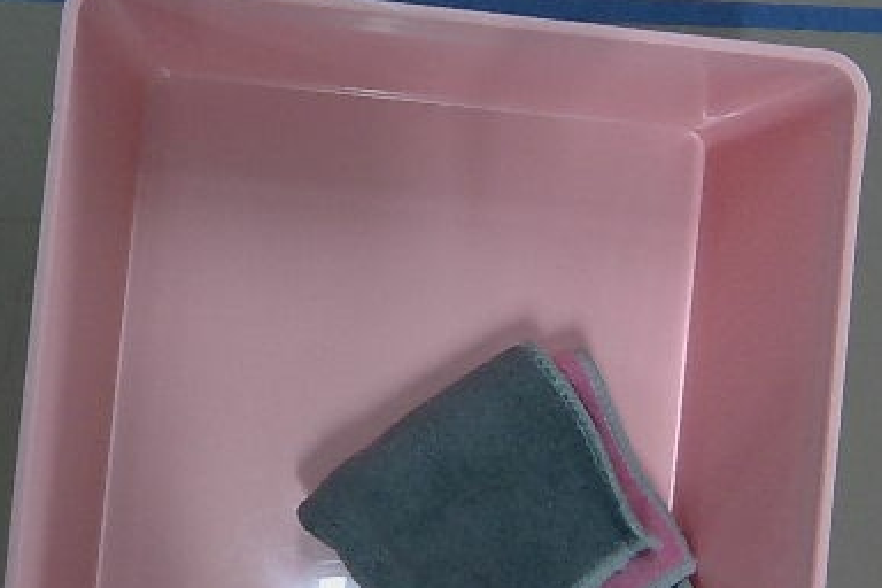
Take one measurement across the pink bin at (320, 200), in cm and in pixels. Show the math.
Real size: about 24.7 cm
Edge pixels: (26, 393), (833, 469)
Size in pixels = sqrt((833 - 26)^2 + (469 - 393)^2) = 811 px
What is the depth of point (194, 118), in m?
0.414
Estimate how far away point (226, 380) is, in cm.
41.5
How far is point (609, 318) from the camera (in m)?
0.424
